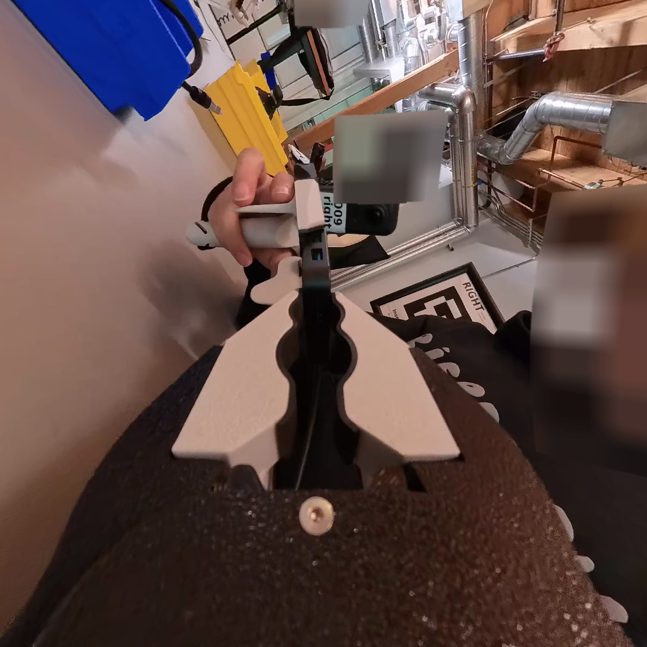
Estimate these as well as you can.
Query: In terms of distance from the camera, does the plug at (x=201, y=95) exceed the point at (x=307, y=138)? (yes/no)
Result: No.
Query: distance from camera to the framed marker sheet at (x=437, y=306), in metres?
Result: ~0.820 m.
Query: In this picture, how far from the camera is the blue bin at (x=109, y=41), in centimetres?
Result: ~25.1 cm.
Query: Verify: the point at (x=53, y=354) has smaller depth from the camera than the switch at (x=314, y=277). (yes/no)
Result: No.
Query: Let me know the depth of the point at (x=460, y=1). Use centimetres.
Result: ~256.2 cm.
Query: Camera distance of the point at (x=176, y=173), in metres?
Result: ~0.383 m.
